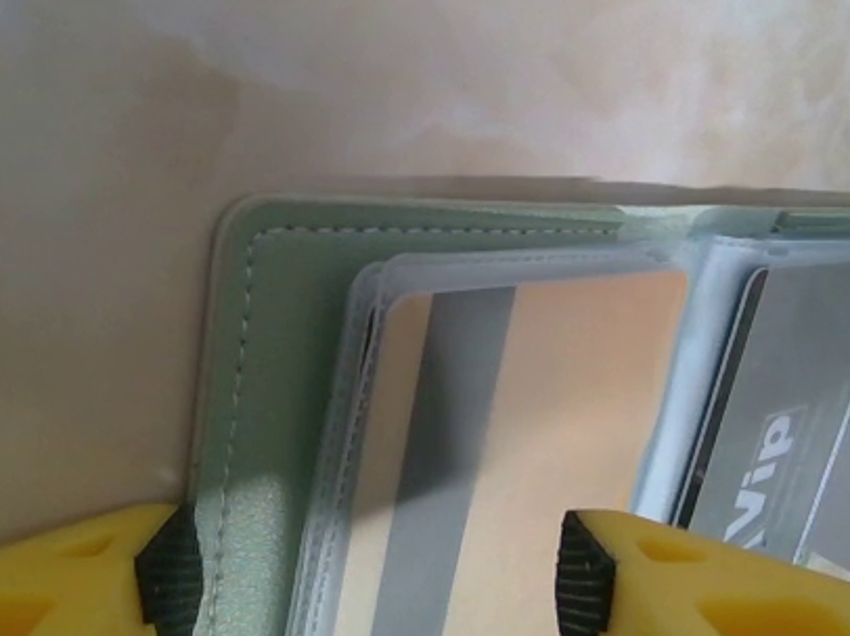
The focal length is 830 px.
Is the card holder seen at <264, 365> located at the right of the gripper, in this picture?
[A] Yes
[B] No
[B]
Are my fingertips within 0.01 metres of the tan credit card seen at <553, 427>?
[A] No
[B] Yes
[A]
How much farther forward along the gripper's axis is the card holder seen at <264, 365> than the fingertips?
0.5 centimetres
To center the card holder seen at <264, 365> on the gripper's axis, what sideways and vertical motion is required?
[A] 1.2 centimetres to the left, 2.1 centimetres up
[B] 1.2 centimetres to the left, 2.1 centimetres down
[A]
